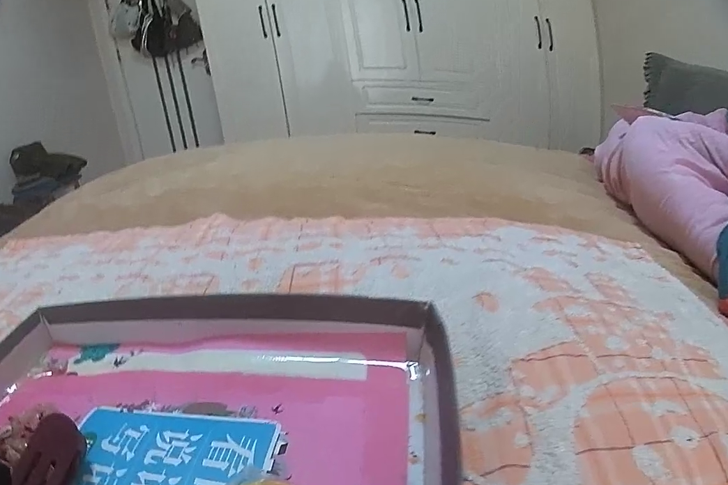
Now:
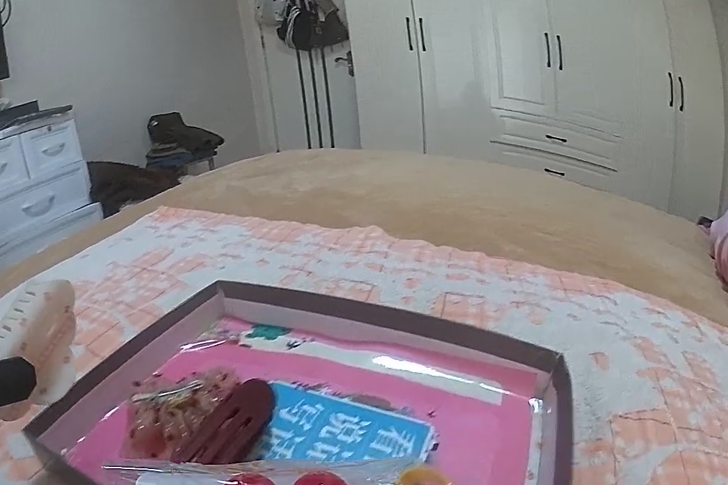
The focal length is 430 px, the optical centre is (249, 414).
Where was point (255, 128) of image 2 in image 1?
[120, 144]
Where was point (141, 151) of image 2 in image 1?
[7, 187]
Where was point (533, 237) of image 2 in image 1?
[398, 192]
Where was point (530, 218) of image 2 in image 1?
[395, 175]
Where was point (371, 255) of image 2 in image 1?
[212, 244]
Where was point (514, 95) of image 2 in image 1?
[375, 64]
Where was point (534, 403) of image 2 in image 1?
[409, 368]
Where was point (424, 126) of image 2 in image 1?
[286, 111]
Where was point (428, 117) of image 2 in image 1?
[289, 101]
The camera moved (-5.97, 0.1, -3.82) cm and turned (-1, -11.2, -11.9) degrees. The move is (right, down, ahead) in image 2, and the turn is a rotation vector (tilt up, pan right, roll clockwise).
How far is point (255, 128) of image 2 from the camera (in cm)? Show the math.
Same point in image 1: (120, 144)
Lens distortion: too large to triangulate
Depth ≈ 286.6 cm
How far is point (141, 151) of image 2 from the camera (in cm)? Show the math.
Same point in image 1: (7, 187)
Lens distortion: too large to triangulate
Depth ≈ 205.4 cm
